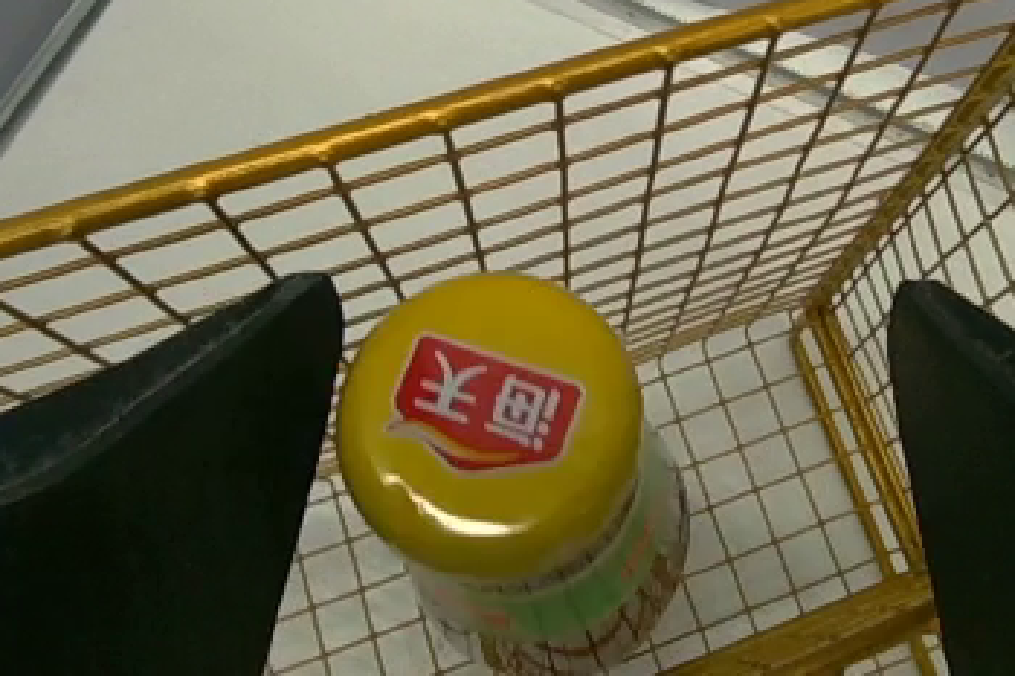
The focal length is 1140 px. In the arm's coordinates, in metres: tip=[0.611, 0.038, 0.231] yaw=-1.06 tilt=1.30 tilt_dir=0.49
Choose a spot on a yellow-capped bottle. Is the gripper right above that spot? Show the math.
Yellow-capped bottle: at (500, 445)
Going straight down, the gripper lands at: (567, 507)
Error right in the image ~ -0.013 m
Error up in the image ~ -0.023 m, after correcting for the viewing angle (in raw pixels, the point is above the landing spot)
Image right, in the arm's axes = (cos(yaw), sin(yaw)) = (cos(-1.06), sin(-1.06)) = (0.489, -0.872)
Image up, in the arm's axes = (-sin(yaw), cos(yaw)) = (0.872, 0.489)
Move = error right * image right + error up * image up = -0.013 * (0.489, -0.872) + (-0.023) * (0.872, 0.489) = (-0.026, 0.000) m
Target = tip + move = (0.611, 0.038) + (-0.026, 0.000) = (0.585, 0.038) m
Length of the move = sqrt((-0.026)**2 + 0.000**2) = 0.026 m
Lined up (within 0.02 m)? 0.026 >= 0.02, so no
